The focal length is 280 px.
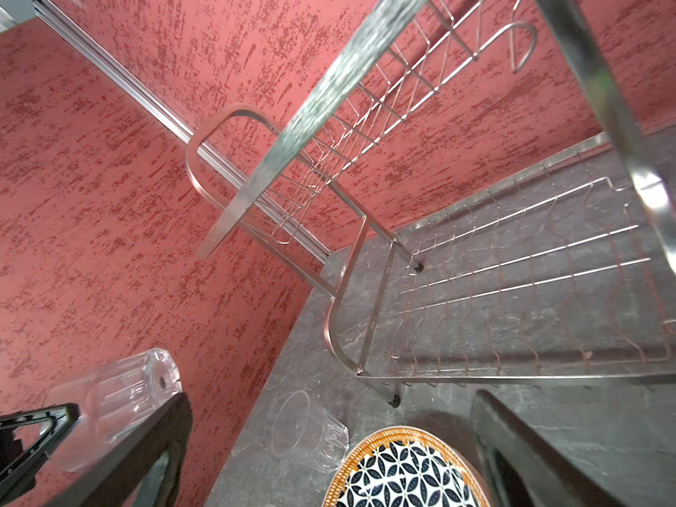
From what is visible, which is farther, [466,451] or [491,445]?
[466,451]

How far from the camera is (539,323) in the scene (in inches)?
13.17

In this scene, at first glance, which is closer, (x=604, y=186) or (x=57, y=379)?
(x=604, y=186)

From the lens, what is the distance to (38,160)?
1.985 feet

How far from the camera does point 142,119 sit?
74.6 cm

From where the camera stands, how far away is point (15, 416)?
0.228m

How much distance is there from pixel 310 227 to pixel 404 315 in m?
0.507

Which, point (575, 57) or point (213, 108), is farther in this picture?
point (213, 108)

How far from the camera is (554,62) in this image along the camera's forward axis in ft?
1.236

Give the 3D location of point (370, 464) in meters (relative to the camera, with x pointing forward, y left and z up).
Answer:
(0.341, -0.037, -0.231)

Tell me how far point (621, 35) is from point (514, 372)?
381 mm

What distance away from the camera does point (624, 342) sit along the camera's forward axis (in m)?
0.272

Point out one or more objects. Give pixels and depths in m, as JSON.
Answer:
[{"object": "dish rack", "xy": [518, 285], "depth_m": 0.380}]

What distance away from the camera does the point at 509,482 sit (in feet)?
0.272

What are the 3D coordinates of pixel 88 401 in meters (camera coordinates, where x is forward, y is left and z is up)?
(0.253, 0.229, -0.126)

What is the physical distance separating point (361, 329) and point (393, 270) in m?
0.134

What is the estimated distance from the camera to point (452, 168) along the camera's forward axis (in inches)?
21.93

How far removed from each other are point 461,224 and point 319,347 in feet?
1.266
